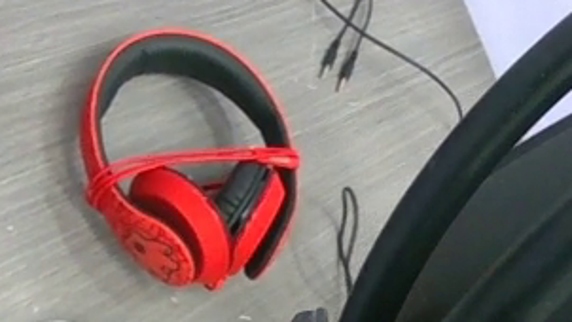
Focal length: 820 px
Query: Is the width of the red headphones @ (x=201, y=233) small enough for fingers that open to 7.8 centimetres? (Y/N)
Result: N.
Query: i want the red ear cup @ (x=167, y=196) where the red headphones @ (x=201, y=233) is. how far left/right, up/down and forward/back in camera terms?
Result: Right by 2.1 centimetres, down by 2.4 centimetres, forward by 0.1 centimetres.
